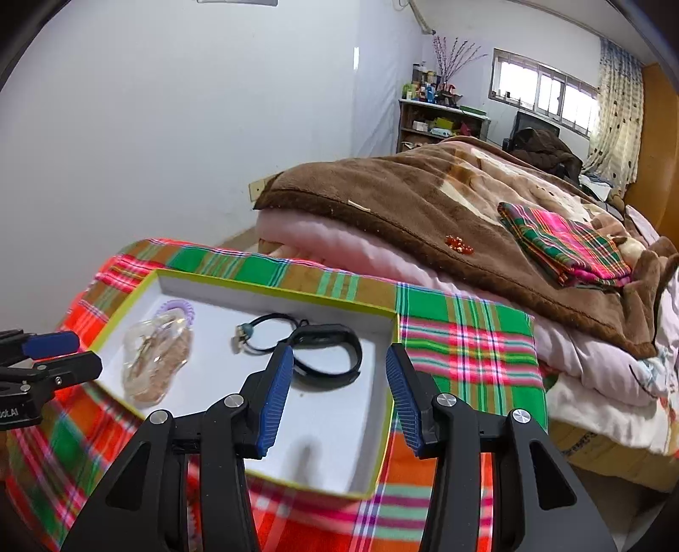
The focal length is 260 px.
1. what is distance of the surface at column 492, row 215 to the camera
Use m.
0.544 m, roughly.
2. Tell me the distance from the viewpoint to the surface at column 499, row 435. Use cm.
It's 6.1 cm away.
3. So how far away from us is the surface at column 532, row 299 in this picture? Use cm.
Somewhere near 31.0 cm.
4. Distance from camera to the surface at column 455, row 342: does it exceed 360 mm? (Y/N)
N.
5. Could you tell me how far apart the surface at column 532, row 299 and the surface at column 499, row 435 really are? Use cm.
Roughly 34.7 cm.
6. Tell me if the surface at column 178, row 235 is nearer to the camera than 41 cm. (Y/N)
N.
